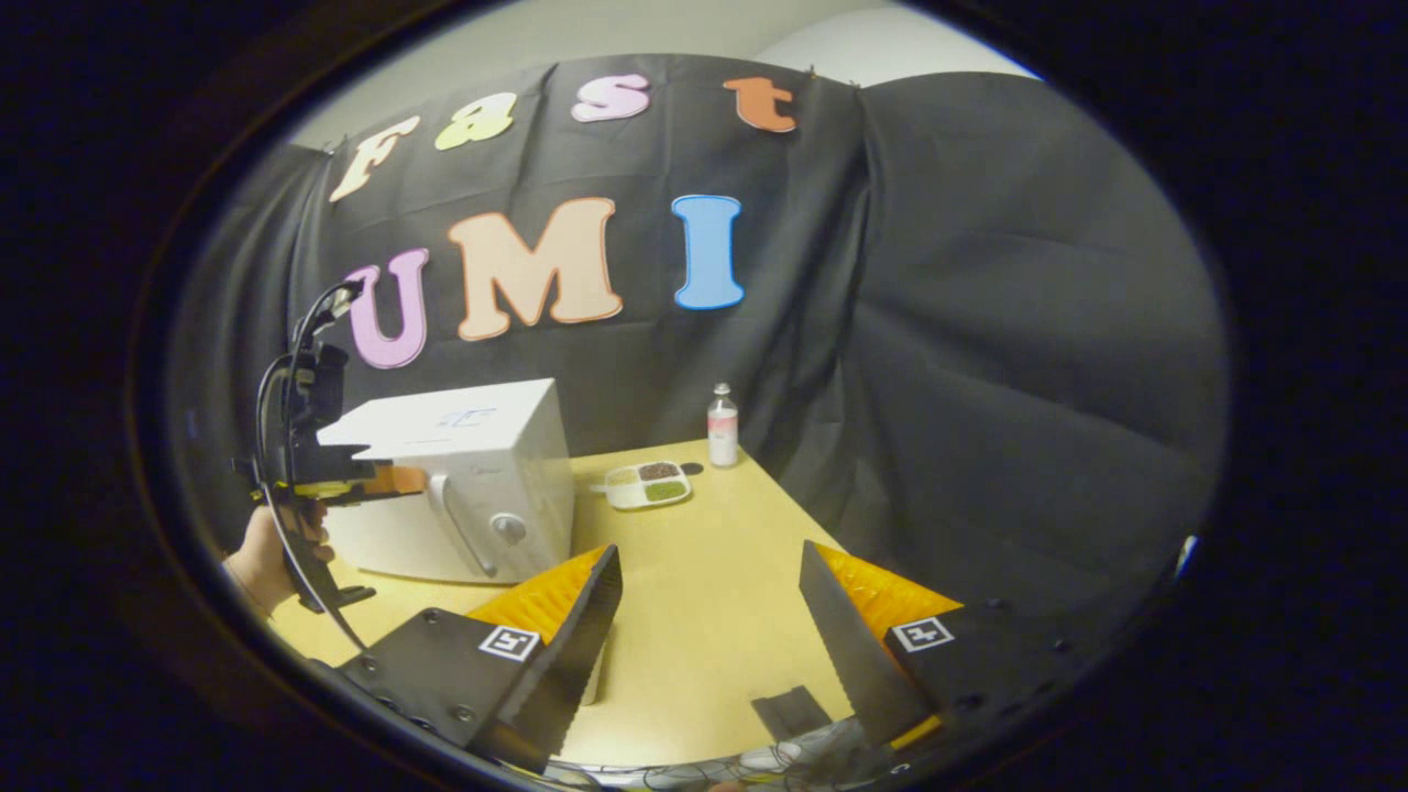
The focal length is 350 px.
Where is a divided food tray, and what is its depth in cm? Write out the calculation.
Location: (648, 484)
Edges: (601, 491), (688, 480)
Span in the image = √((688 - 601)² + (491 - 480)²) = 88 px
Actual span ≈ 17.1 cm
Distance = focal length · actual span / span in the image = 350 · 17.1 / 88 = 68.0 cm
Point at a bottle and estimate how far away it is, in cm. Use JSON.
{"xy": [722, 426], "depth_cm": 69.3}
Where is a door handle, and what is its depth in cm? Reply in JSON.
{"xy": [453, 526], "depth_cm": 29.5}
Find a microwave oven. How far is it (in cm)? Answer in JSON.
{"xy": [462, 484], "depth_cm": 30.9}
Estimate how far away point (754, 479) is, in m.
0.677
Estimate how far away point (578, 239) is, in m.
0.630
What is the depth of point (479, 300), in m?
0.613
